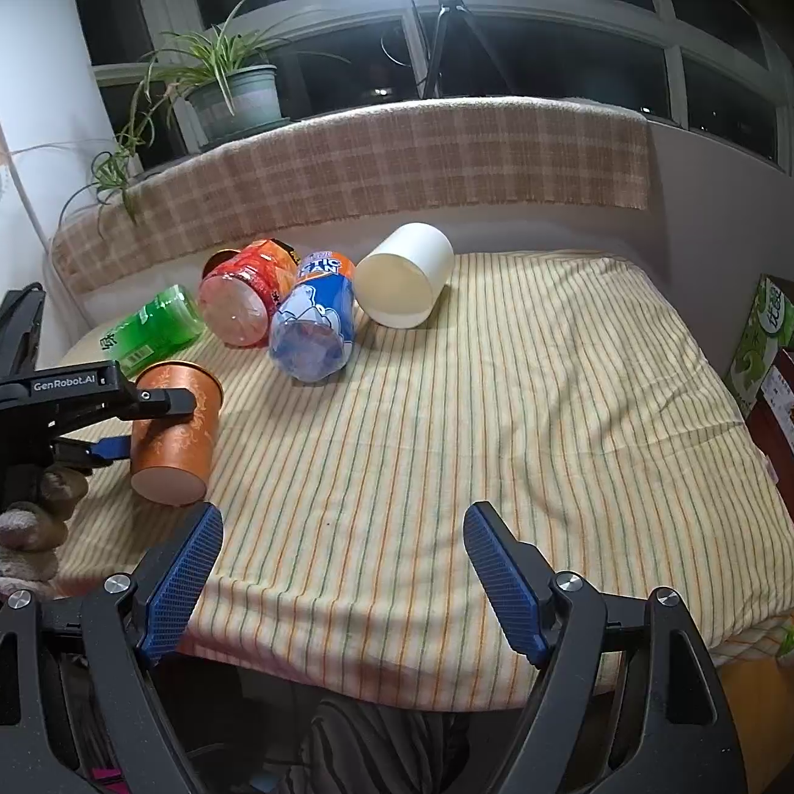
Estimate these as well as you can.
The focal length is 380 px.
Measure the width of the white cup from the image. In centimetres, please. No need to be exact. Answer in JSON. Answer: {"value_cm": 7}
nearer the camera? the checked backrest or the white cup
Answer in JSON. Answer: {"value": "white cup"}
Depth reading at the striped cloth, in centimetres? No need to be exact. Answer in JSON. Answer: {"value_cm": 21}
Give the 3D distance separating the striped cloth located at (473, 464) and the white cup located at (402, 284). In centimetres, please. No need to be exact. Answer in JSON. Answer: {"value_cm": 16}
